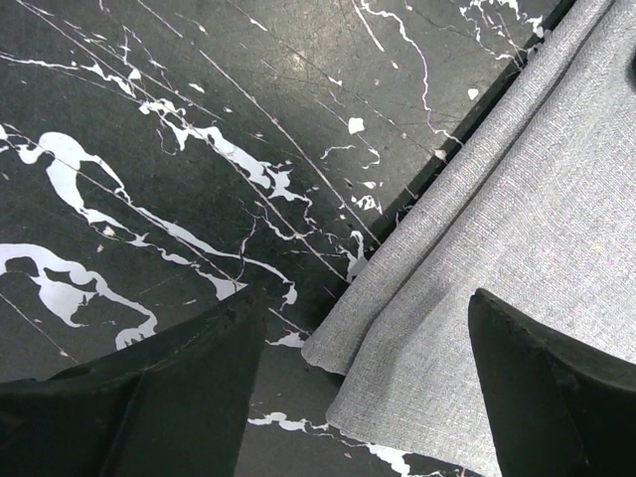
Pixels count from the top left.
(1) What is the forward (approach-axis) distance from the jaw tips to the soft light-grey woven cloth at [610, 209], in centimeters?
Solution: 5.2 centimetres
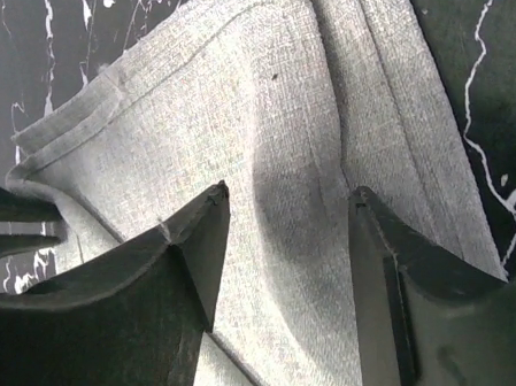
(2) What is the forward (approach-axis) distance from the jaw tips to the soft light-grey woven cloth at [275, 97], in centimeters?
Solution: 2.5 centimetres
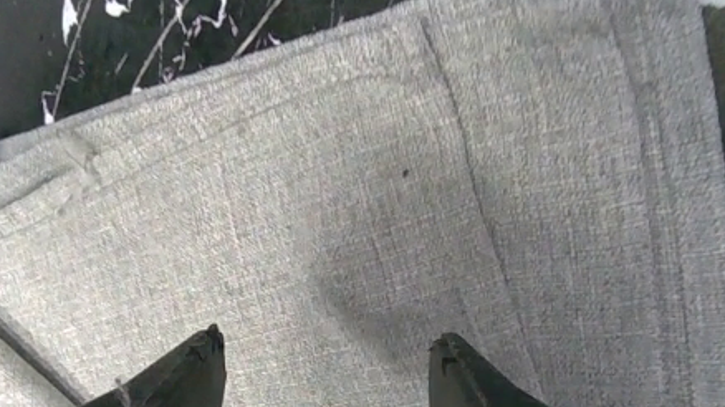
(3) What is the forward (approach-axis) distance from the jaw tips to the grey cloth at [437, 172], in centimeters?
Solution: 3.7 centimetres
